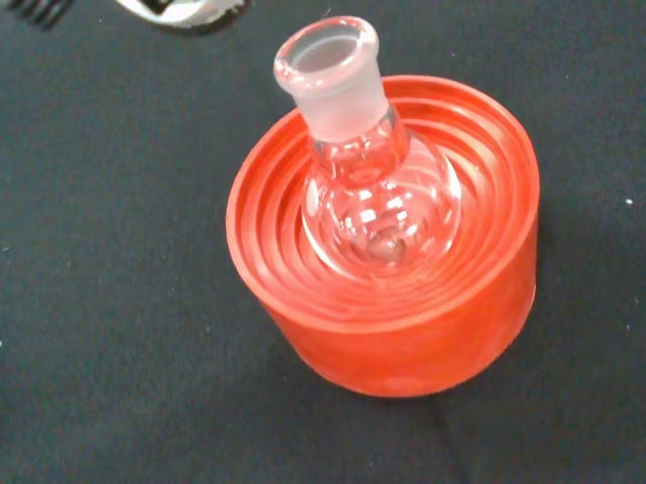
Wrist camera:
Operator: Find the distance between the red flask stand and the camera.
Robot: 16.6 cm.
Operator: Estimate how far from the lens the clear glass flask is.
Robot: 17.7 cm.
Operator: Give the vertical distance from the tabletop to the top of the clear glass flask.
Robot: 9.9 cm.
